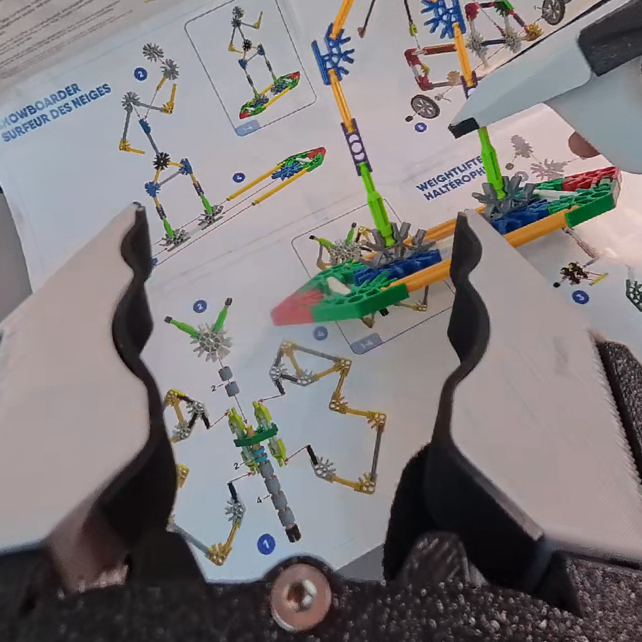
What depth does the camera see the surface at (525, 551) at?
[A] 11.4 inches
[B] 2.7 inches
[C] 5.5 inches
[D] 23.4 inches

B

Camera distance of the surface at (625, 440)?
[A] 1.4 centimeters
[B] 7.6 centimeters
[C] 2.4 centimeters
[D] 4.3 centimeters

B

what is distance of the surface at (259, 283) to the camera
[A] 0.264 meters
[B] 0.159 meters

A

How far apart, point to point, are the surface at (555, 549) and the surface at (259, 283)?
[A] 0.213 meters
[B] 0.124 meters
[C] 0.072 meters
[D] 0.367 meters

A

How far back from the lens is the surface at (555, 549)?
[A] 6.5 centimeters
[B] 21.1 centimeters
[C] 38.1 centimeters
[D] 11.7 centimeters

A

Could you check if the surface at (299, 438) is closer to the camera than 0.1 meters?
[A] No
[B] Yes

A

